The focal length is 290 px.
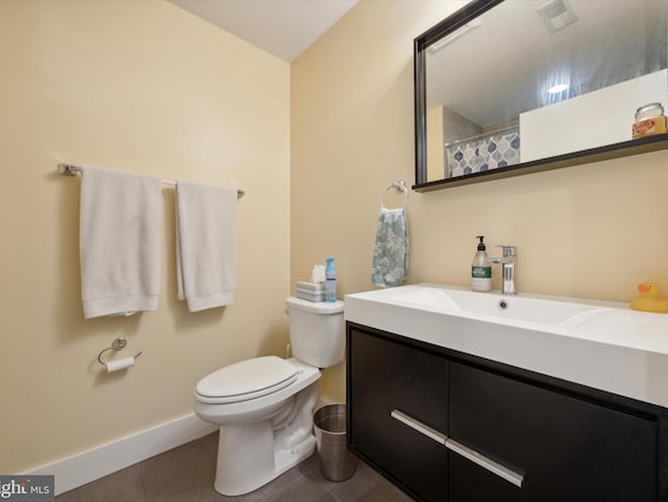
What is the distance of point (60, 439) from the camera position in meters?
1.30

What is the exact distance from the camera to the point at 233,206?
5.58ft

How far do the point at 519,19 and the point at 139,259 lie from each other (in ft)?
6.00

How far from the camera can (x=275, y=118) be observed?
77.3 inches

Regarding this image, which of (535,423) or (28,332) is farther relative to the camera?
(28,332)

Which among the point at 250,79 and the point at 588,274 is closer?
the point at 588,274

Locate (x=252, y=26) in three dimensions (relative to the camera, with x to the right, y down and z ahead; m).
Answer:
(-0.46, -1.30, 1.70)

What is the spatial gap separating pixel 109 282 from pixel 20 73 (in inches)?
35.6

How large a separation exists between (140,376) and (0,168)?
3.43 feet

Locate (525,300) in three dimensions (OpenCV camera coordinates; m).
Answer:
(0.57, 0.15, 0.83)

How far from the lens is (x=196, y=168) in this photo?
1.66 metres

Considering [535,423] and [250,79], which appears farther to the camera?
[250,79]

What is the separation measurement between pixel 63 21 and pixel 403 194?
1658mm

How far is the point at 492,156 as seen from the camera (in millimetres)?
1004

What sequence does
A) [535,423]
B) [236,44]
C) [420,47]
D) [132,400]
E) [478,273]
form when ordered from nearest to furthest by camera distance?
[535,423], [478,273], [420,47], [132,400], [236,44]

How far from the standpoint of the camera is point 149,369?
1507 mm

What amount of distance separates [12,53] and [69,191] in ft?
1.80

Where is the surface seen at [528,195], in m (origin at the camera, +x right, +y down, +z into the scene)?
(0.65, -0.18, 0.93)

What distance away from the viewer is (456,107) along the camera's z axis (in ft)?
3.75

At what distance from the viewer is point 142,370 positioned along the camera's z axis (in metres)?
1.49

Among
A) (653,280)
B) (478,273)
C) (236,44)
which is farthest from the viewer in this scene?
(236,44)

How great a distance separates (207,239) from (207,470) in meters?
1.10

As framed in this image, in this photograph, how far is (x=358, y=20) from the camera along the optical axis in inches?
60.0
